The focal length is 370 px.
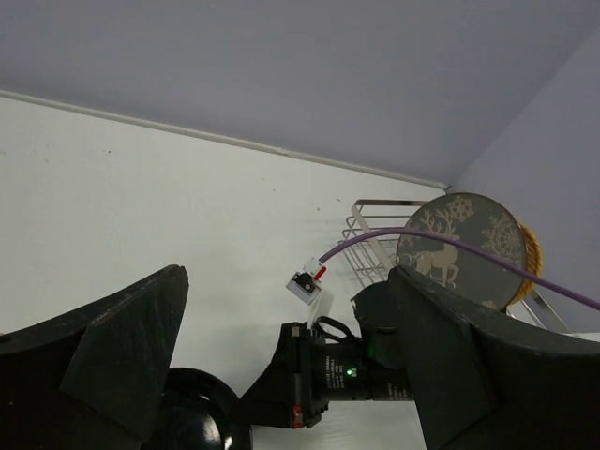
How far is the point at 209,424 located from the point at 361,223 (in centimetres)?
34.6

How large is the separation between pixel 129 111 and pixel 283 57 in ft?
1.005

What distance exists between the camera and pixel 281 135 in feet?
2.666

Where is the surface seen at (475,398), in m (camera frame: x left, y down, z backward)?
(-0.037, 0.036, -0.078)

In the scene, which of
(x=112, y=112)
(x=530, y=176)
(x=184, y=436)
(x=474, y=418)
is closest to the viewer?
(x=474, y=418)

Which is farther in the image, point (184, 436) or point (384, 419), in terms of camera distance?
point (384, 419)

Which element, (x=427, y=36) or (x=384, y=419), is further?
(x=427, y=36)

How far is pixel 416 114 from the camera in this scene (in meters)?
0.855

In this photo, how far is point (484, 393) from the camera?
74 millimetres

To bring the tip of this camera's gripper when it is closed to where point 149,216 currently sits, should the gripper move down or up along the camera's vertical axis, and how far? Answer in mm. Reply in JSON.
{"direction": "up", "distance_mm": 37}

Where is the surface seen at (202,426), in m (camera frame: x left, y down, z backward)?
(0.103, 0.201, -0.374)

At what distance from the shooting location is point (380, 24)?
67.5cm

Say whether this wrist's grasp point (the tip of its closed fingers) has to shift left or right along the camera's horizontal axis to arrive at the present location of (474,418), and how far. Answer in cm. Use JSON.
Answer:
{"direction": "right", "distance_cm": 4.3}

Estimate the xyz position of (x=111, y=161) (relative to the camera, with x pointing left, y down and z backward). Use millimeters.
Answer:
(304, -109, -578)

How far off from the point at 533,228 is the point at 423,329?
0.914 m

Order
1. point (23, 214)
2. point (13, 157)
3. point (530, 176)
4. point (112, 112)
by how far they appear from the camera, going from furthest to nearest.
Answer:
point (530, 176) > point (112, 112) > point (13, 157) > point (23, 214)

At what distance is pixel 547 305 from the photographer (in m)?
0.796

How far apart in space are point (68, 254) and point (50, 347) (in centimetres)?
44.1

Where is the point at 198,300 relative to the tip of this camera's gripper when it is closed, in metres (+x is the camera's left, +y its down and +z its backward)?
(0.130, 0.075, -0.326)

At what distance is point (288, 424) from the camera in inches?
13.42

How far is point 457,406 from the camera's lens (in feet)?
0.288

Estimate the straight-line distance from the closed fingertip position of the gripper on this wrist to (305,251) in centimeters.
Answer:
47.5

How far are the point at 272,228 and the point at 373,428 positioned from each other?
1.103 ft

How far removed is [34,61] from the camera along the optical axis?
0.588 metres

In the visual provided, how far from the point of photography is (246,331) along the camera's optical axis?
1.560 feet

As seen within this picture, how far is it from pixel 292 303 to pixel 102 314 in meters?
0.456

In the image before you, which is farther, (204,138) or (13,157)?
(204,138)
